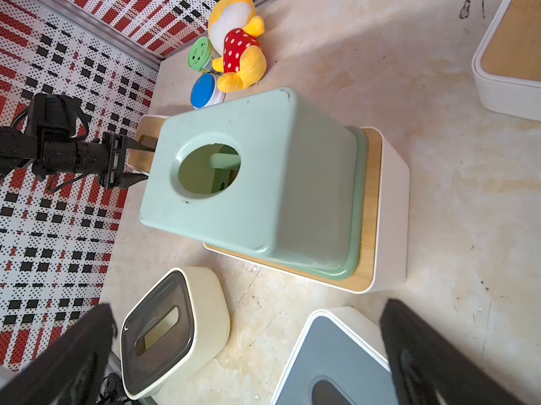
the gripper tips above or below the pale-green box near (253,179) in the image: Below.
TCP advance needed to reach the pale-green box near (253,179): 9.8 cm.
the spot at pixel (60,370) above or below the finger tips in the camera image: Below.
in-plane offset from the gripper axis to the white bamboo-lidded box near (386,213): 12.0 cm right, 5.0 cm down.
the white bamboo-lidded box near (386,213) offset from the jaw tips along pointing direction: 13.0 cm.
